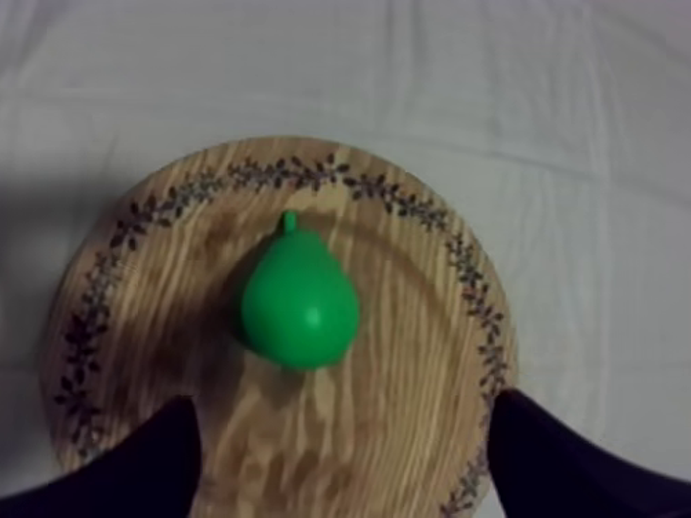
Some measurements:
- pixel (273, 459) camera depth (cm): 33.7
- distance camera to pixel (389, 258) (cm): 36.8
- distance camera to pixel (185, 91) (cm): 33.8
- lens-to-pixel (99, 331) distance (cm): 29.8
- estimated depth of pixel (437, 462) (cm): 36.5
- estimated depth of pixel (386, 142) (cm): 38.3
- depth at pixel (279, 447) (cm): 33.8
